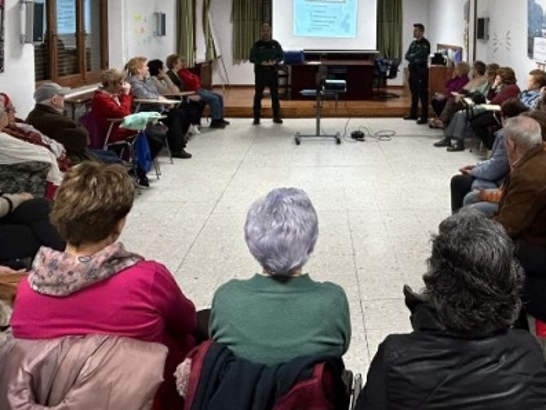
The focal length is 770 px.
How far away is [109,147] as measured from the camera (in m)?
7.11

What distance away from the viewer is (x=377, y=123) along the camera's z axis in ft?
40.2

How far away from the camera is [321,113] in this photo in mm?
13354

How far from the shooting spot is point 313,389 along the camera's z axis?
5.47ft

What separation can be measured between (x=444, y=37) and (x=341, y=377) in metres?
15.1

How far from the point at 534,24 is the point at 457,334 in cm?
891

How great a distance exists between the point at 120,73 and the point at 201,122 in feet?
15.9

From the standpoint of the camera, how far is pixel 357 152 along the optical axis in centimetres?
932

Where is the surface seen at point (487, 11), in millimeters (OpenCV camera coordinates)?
(3409, -3065, 12152)

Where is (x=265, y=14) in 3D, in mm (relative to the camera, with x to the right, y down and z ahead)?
(-170, -4502, 18326)

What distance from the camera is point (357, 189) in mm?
7047

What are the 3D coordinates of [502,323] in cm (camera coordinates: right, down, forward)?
(49, 26, 163)

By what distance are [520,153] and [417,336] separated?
2204 millimetres

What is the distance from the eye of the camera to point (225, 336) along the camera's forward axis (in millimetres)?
1849

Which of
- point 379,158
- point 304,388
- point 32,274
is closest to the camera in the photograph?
point 304,388

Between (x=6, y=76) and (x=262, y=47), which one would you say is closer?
(x=6, y=76)

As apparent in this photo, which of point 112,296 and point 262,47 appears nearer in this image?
point 112,296

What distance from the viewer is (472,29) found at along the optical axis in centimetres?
1290

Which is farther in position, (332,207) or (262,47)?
(262,47)

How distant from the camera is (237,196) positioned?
6.75 metres

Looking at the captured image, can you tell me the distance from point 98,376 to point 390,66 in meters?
14.6

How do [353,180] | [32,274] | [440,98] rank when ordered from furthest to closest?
[440,98] → [353,180] → [32,274]

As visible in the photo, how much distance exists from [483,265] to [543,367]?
0.25 meters
